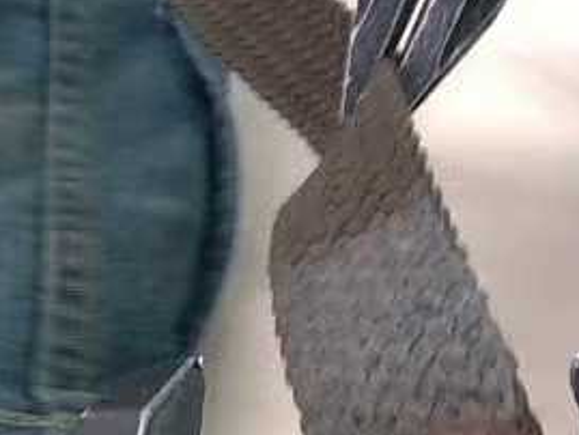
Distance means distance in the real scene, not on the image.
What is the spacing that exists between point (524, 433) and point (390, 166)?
0.191ft

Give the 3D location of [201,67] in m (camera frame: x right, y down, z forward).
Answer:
(-0.027, -0.045, 0.269)

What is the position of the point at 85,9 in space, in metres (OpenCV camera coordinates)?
(-0.065, -0.065, 0.284)

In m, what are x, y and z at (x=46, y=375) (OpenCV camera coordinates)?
(-0.052, 0.034, 0.182)

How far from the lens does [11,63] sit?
26.1 centimetres

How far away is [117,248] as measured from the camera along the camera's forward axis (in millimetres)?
214

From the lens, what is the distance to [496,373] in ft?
0.31

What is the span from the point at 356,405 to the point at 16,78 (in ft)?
0.62

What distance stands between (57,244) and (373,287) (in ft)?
0.39

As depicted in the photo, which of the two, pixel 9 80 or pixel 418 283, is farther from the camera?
pixel 9 80

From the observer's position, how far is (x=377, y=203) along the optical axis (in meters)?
0.13

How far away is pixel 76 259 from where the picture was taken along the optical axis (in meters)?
0.21

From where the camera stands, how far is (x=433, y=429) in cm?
9.0

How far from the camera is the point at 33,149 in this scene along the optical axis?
0.24 meters

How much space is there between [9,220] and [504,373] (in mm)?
154

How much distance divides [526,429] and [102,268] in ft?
0.47

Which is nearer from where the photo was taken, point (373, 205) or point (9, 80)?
point (373, 205)

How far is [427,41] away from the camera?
0.565 feet

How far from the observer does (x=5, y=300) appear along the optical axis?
0.20 metres

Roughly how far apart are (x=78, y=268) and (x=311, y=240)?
94 mm
